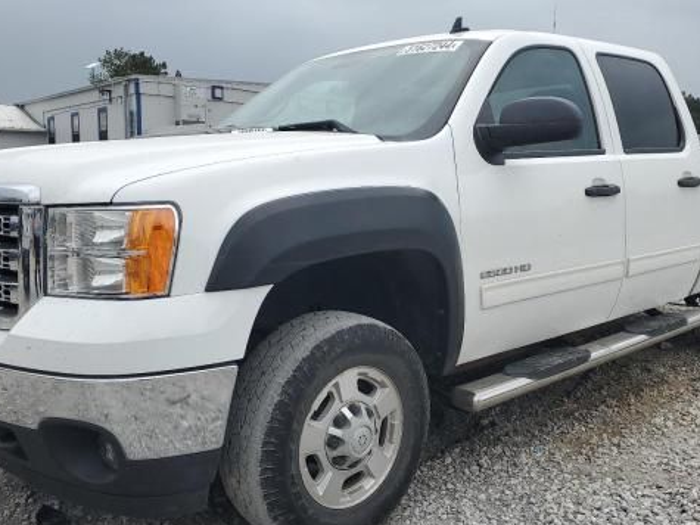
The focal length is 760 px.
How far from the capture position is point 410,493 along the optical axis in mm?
3052

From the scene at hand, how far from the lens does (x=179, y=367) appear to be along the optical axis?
2.13 m

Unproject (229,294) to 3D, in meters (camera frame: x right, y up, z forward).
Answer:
(-0.35, -0.09, 2.21)

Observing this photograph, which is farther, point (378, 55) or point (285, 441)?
point (378, 55)

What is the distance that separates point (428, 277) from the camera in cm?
284

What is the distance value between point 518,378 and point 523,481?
44 centimetres

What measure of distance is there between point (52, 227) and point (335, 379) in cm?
98

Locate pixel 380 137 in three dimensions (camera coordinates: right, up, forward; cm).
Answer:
(11, 46, 283)

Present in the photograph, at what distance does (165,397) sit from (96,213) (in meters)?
0.55

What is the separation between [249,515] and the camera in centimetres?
243

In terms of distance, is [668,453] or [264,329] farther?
[668,453]

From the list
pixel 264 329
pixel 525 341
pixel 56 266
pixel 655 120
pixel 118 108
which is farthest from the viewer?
pixel 118 108

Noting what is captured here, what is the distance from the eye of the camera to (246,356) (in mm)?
2502

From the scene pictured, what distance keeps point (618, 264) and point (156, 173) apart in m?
2.29

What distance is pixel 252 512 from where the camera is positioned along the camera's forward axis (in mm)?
2404

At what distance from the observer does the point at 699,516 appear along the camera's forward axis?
2879 mm

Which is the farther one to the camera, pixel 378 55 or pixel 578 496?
pixel 378 55

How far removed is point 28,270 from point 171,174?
50 centimetres

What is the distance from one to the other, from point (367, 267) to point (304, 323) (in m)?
0.45

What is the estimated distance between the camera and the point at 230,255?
7.20 feet

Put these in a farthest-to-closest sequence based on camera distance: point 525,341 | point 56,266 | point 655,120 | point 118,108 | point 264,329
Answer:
point 118,108 → point 655,120 → point 525,341 → point 264,329 → point 56,266

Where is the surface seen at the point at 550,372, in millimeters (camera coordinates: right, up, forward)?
(867, -475, 3282)

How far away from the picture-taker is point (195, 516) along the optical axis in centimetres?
285
